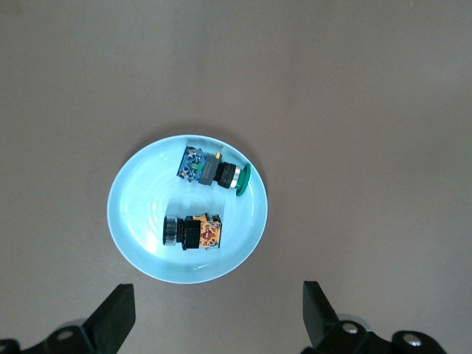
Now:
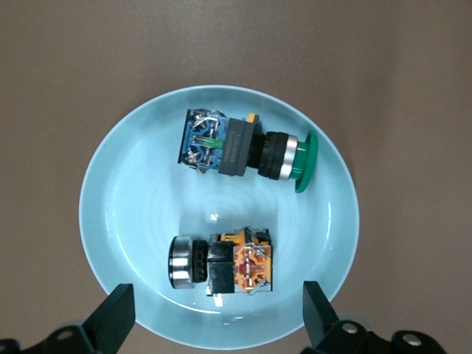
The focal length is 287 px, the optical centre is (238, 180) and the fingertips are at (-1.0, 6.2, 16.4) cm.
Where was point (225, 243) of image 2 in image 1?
[195, 220]
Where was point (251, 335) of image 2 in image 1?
[203, 275]
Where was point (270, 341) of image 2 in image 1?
[214, 278]
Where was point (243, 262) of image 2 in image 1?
[205, 231]
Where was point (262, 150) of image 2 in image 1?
[222, 173]
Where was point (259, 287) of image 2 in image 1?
[212, 246]
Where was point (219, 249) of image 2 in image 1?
[192, 224]
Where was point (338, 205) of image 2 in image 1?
[257, 204]
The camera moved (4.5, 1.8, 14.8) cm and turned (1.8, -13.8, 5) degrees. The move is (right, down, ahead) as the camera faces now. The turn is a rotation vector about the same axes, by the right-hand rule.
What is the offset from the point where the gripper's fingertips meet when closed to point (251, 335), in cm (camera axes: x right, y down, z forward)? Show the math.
In image 1: (203, 275)
Lens distortion: small
With the camera's turn undone = (203, 275) rotated by (-1.8, 13.8, -5) degrees = (281, 285)
Shift in y = 285 − 335 = -50 px
Pixels from centre = 285 − 180 = 105 px
Depth = (focal length × move down − pixels from centre × move ahead) / shift = (287 × 1.8 − 105 × 14.8) / (-50) = (516.6 − 1554) / (-50) = -1037.4 / (-50) = 20.7 cm
Right of the camera = (x − centre x) × depth / focal length = (251 − 238) × 20.7 / 287 = 0.9 cm
Down from the camera = (y − centre y) × depth / focal length = (335 − 180) × 20.7 / 287 = 11.2 cm
From the fingertips = (right, down, depth) − fingertips = (0.9, 11.2, 20.7) − (-1.0, 6.2, 16.4) = (1.9, 5.0, 4.3) cm
Is that point where the fingertips would close? no
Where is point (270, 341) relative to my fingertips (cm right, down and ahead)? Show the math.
In image 1: (214, 278)
Lens distortion: small
With the camera's turn undone = (214, 278) rotated by (-1.8, 13.8, -5) degrees = (293, 288)
Shift in y = 288 − 341 = -53 px
Pixels from centre = 288 − 180 = 108 px
Depth = (focal length × move down − pixels from centre × move ahead) / shift = (287 × 1.8 − 108 × 14.8) / (-53) = (516.6 − 1598.4) / (-53) = -1081.8 / (-53) = 20.4 cm
Right of the camera ≈ 2.3 cm
Down from the camera ≈ 11.6 cm
From the fingertips = (right, down, depth) − fingertips = (2.3, 11.6, 20.4) − (-1.0, 6.2, 16.4) = (3.3, 5.4, 4.0) cm
Is that point where the fingertips would close? no
